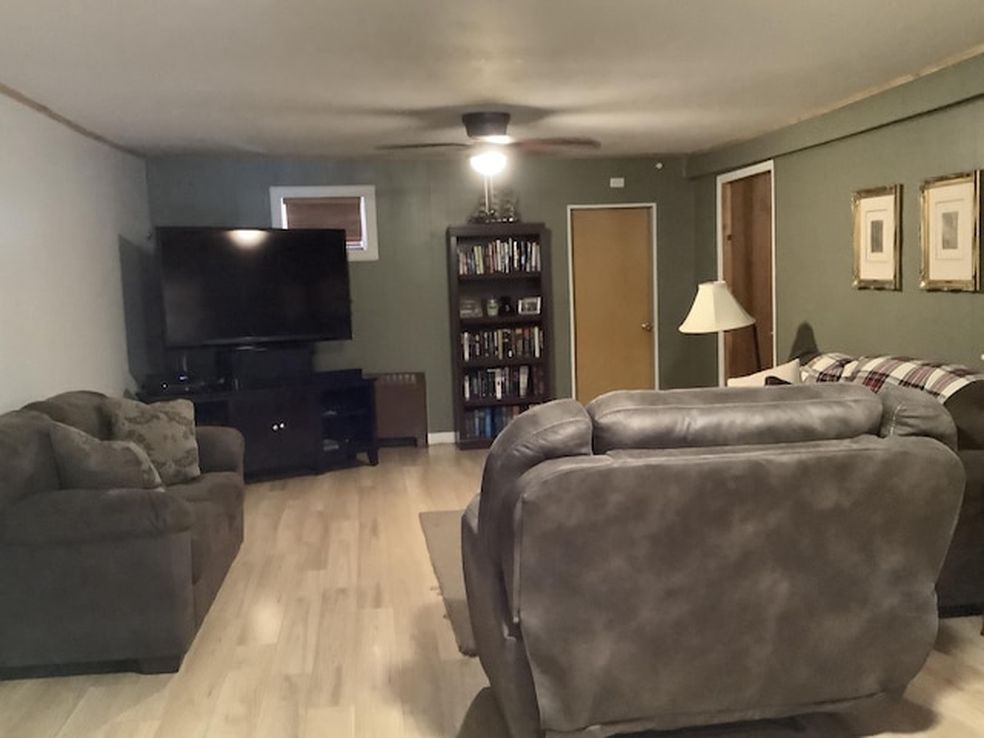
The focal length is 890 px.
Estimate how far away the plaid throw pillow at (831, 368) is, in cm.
495.7
